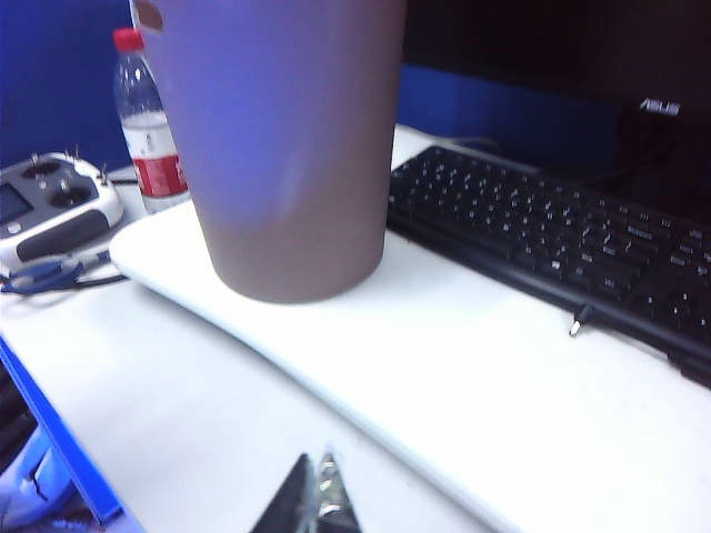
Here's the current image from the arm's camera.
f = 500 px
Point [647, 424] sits 0.33 m from the camera.
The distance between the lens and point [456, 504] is 0.33 m.
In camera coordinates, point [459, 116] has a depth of 0.71 m.
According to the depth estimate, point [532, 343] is 0.39 m from the camera.
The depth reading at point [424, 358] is 0.38 m.
